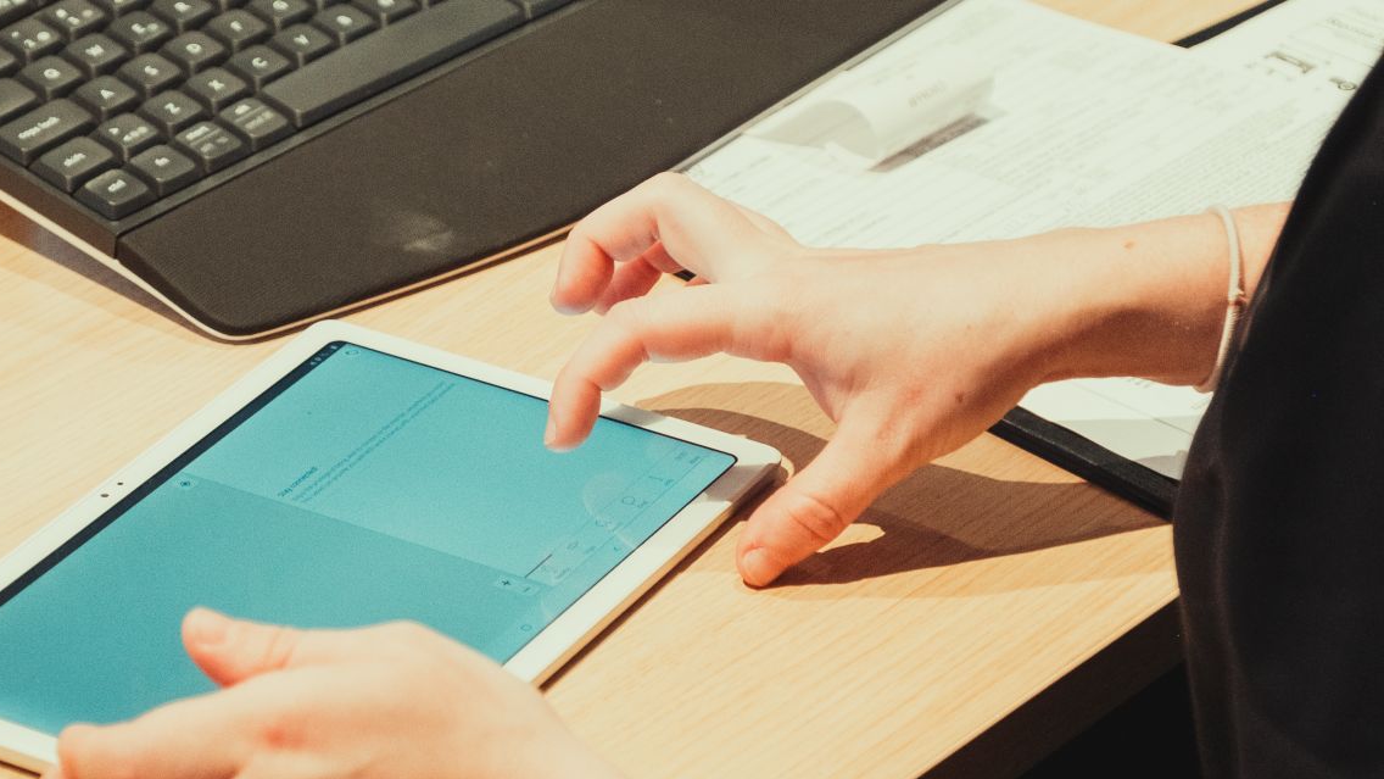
In this image, the depth of the tablet is roughly 84.8 cm.
In camera coordinates, the silver bracelet has a depth of 88.6 cm.
